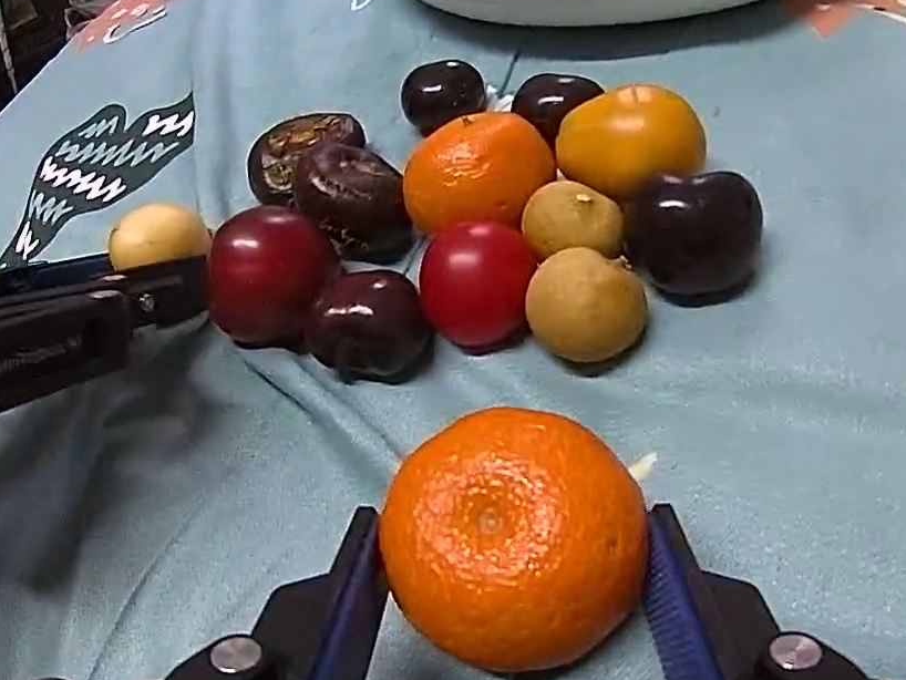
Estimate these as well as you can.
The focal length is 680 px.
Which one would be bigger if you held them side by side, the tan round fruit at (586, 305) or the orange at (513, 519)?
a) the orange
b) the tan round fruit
a)
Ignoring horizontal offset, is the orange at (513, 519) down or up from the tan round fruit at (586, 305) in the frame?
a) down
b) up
a)
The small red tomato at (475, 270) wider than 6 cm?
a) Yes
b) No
b)
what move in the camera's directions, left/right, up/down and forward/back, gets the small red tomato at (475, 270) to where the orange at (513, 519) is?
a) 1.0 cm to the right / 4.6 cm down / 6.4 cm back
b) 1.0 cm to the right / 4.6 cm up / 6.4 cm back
a)
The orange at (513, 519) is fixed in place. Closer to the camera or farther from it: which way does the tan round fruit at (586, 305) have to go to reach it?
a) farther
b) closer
b)
